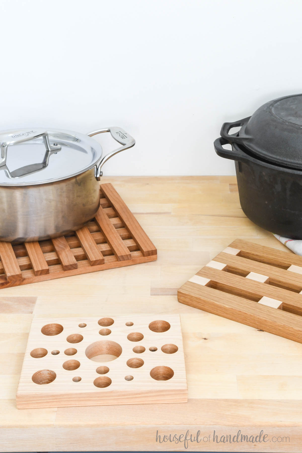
Prompt: need width of the wood slat at <129, 221>
[inches] Reply in plain English.
Response: 0.7 in

Prompt: Measure how far the large round hole at <103, 351> and the wood slat at <129, 221> are from each other. [inches] Reply in plain English.
Response: Around 11.7 in.

Prompt: How long is the large round hole at <103, 351> please (inches)? Reply in plain English.
Response: Approximately 1.6 in.

Prompt: camera to the wood slat at <129, 221> distance pls
[inches] Reply in plain English.
Response: I'd say 39.3 in.

